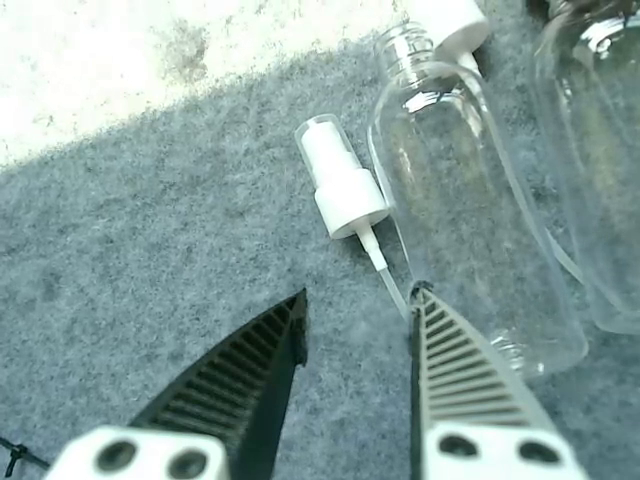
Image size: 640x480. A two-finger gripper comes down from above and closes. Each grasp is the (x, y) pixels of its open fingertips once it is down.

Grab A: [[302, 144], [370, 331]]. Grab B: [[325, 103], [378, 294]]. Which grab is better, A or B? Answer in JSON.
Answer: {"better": "B", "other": "finger_hits_object"}

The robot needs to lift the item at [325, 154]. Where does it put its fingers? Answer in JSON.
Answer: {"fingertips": [[296, 219], [409, 171]]}

